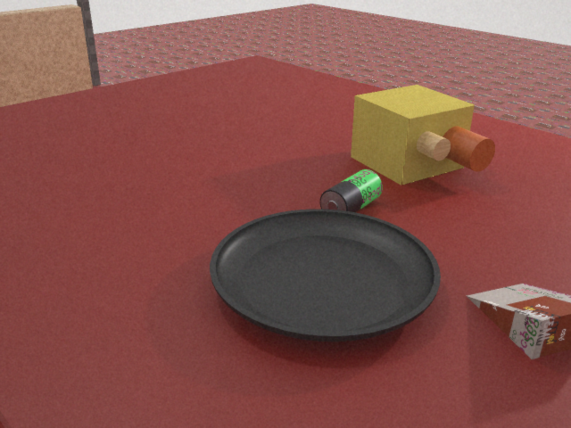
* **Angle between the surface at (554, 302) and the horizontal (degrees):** 23
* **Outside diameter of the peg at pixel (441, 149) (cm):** 1.9
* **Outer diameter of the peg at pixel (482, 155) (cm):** 2.9
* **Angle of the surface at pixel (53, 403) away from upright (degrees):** 90
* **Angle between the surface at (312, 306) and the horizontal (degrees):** 0
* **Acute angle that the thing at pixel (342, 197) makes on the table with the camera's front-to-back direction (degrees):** 39
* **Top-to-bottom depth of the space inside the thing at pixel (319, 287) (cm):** 1.2
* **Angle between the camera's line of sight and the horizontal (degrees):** 28
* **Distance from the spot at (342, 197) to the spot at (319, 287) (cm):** 9.3
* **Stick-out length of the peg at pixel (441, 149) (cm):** 2.0
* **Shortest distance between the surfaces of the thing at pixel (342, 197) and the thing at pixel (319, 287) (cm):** 0.6
